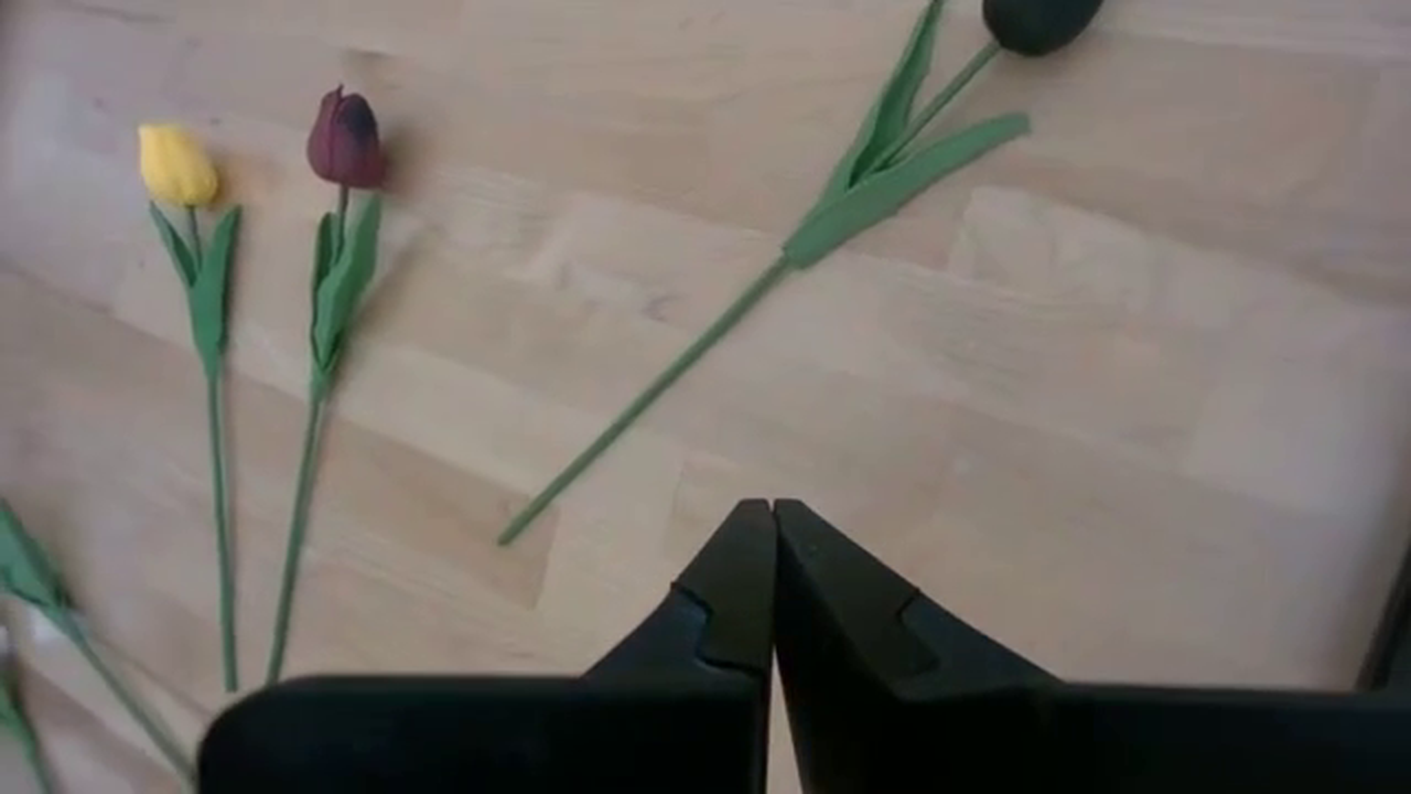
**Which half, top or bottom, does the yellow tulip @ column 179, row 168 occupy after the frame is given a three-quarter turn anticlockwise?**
top

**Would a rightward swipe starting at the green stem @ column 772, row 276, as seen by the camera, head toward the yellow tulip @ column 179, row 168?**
no

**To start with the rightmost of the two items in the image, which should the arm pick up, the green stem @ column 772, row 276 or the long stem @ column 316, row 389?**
the green stem

